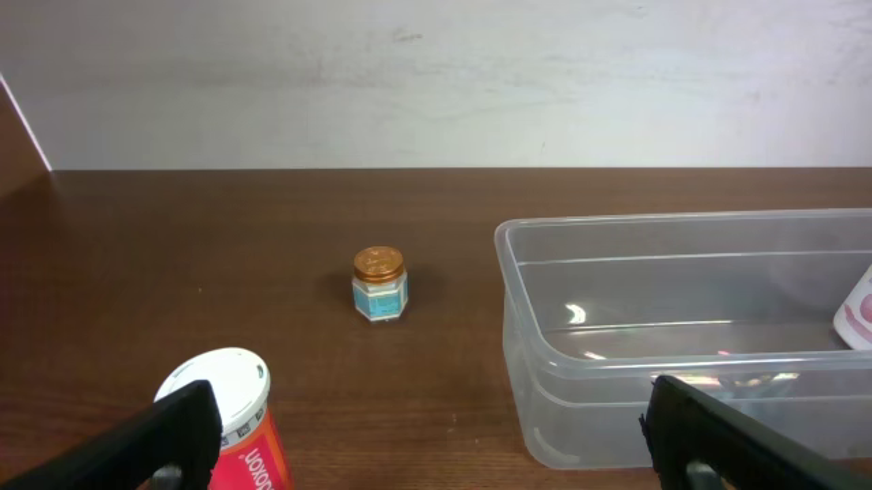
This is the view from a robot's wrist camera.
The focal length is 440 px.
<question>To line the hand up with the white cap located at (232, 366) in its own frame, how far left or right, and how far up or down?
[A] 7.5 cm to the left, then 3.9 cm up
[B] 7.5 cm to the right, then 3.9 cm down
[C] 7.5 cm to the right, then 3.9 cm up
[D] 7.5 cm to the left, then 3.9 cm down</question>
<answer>D</answer>
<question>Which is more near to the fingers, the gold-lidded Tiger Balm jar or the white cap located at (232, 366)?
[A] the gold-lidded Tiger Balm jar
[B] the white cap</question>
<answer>B</answer>
